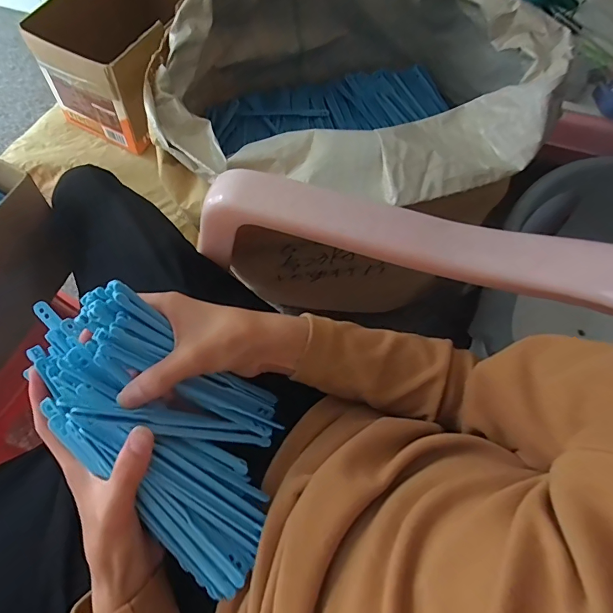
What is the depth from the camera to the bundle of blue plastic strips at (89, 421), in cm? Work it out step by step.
Edge pixels: (34, 304), (261, 535)
Real size across the line of sight ~ 22.2 cm
Size in the image = sqrt((261 - 34)**2 + (535 - 304)**2) = 324 px
Focal length ~ 420 px
Depth = focal length * real size / size in the image = 420 * 22.2 / 324 = 28.8 cm
